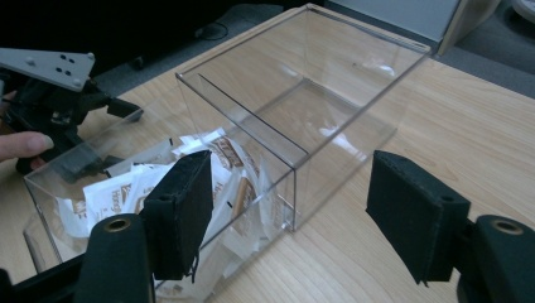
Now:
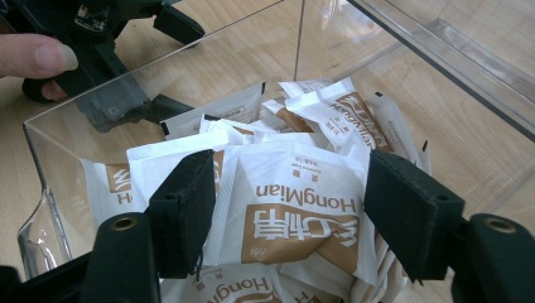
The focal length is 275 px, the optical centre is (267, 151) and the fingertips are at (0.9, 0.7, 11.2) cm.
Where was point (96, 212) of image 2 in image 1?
[66, 224]
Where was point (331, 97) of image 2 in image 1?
[209, 140]
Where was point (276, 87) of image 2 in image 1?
[179, 140]
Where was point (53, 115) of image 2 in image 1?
[40, 174]
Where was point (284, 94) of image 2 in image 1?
[182, 143]
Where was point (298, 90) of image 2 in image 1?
[192, 139]
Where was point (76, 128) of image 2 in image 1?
[53, 182]
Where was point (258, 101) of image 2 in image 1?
[169, 150]
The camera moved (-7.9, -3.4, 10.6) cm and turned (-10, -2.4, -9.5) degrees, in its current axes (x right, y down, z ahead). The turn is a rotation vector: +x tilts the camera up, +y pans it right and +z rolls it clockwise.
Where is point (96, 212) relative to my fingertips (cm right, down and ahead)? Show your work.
Same point in image 1: (66, 224)
Lens distortion: small
Without the rotation = (66, 224) rotated by (10, 2.4, 9.5) degrees = (82, 142)
Disparity in y = 142 - 212 = -70 px
Pixels from centre = 142 - 151 = -9 px
Depth = (focal length * move down - pixels from centre * move ahead) / disparity = (275 * (-3.4) - (-9) * 10.6) / (-70) = (-935 - (-95.4)) / (-70) = -839.6 / (-70) = 12.0 cm
Right of the camera = (x - centre x) * depth / focal length = (96 - 267) * 12.0 / 275 = -7.5 cm
Down from the camera = (y - centre y) * depth / focal length = (212 - 151) * 12.0 / 275 = 2.7 cm
Offset = (right, down, depth) - fingertips = (-7.5, 2.7, 12.0) - (0.9, 0.7, 11.2) = (-8.4, 2.0, 0.8) cm
Between the fingers? no
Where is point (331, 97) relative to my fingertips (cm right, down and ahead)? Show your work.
Same point in image 1: (209, 140)
Lens distortion: small
Without the rotation = (209, 140) rotated by (10, 2.4, 9.5) degrees = (226, 83)
Disparity in x = 226 - 331 = -105 px
Pixels from centre = 226 - 267 = -41 px
Depth = (focal length * move right - pixels from centre * move ahead) / disparity = (275 * (-7.9) - (-41) * 10.6) / (-105) = (-2172.5 - (-434.6)) / (-105) = -1737.9 / (-105) = 16.6 cm
Right of the camera = (x - centre x) * depth / focal length = (331 - 267) * 16.6 / 275 = 3.9 cm
Down from the camera = (y - centre y) * depth / focal length = (97 - 151) * 16.6 / 275 = -3.3 cm
Offset = (right, down, depth) - fingertips = (3.9, -3.3, 16.6) - (0.9, 0.7, 11.2) = (3.0, -4.0, 5.4) cm
Between the fingers? no
